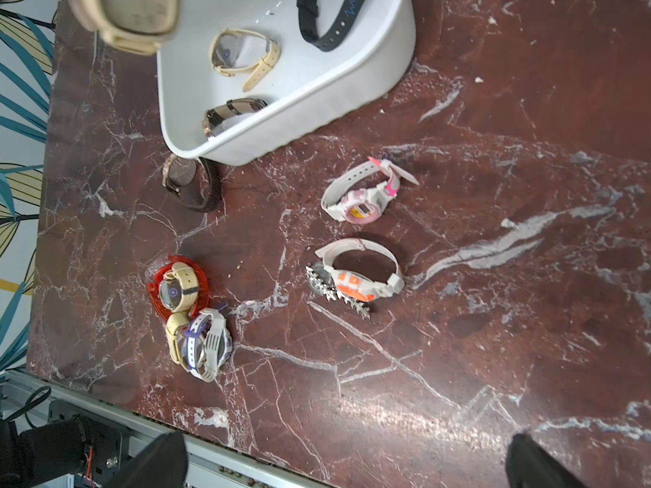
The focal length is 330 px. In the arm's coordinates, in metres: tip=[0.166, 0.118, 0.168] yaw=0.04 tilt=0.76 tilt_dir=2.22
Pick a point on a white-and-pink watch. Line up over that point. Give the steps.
White-and-pink watch: at (359, 205)
Where the gripper would land: (451, 367)
Offset right in the image ≈ -0.059 m
Offset up in the image ≈ 0.111 m
Image right, in the arm's axes = (cos(yaw), sin(yaw)) = (cos(0.04), sin(0.04)) = (0.999, 0.040)
Image up, in the arm's axes = (-sin(yaw), cos(yaw)) = (-0.040, 0.999)
Move = offset right × image right + offset up × image up = -0.059 × (0.999, 0.040) + 0.111 × (-0.040, 0.999) = (-0.063, 0.109) m
Goal = tip + move = (0.166, 0.118) + (-0.063, 0.109) = (0.103, 0.227) m
Length of the move = √((-0.063)² + 0.109²) = 0.126 m
Lined up already (within 0.02 m)? 0.126 ≥ 0.02, so no
